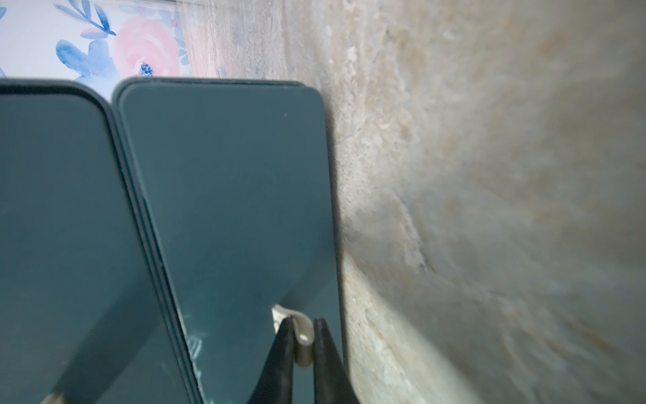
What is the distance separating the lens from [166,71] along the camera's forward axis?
1.639ft

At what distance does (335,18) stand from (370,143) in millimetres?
47

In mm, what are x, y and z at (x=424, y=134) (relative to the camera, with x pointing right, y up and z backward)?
(34, 18, -66)

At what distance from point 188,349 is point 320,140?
9.5 cm

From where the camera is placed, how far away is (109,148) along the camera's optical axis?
7.0 centimetres

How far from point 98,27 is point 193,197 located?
605mm

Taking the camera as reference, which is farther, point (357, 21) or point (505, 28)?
point (357, 21)

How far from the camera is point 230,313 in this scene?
3.60 inches

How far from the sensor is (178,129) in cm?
7.3

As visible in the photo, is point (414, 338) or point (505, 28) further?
point (414, 338)

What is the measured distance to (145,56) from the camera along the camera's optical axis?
18.87 inches

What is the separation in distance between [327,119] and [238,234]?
6.2 cm

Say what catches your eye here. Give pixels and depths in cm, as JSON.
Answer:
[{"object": "teal plastic drawer", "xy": [227, 210], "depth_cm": 8.4}]

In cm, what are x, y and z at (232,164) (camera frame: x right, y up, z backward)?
(-2.8, 1.3, -8.3)

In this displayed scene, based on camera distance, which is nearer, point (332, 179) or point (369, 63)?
point (369, 63)

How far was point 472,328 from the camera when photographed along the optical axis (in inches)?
2.56

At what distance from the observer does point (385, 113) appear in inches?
3.02

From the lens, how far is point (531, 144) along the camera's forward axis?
1.84 inches
